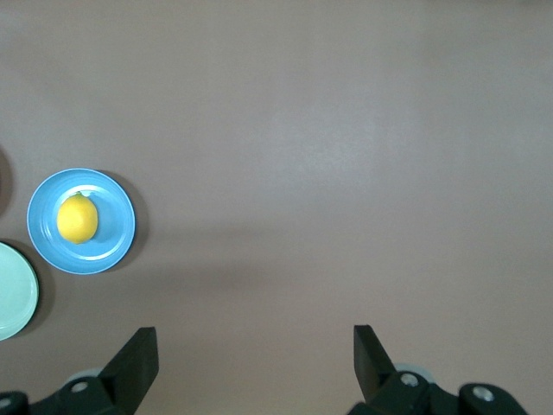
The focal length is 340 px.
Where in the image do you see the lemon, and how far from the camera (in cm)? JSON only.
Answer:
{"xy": [77, 218], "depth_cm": 58.3}

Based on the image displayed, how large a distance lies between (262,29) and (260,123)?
170 millimetres

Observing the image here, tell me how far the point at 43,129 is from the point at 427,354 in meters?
0.866

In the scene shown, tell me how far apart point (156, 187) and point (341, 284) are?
402 mm

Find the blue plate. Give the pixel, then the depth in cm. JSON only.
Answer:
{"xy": [117, 247], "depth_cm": 63.5}

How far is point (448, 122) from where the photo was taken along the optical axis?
2.056 ft

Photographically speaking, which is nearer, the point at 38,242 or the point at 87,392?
the point at 87,392

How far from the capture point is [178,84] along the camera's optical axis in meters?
0.621

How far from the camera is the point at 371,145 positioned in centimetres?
63.0

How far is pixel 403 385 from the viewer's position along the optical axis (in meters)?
0.101

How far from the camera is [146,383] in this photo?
0.451ft

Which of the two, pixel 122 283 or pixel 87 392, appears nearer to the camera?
pixel 87 392

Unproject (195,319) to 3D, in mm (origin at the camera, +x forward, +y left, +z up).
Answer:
(657, 163, -218)

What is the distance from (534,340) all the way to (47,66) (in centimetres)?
108.2

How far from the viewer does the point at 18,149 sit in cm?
63.1

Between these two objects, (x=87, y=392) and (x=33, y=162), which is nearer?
(x=87, y=392)

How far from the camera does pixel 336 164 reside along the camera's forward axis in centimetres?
63.3

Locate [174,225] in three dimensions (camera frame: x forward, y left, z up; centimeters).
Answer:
(64.3, 19.9, -3.1)

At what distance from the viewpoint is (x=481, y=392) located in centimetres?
9.5
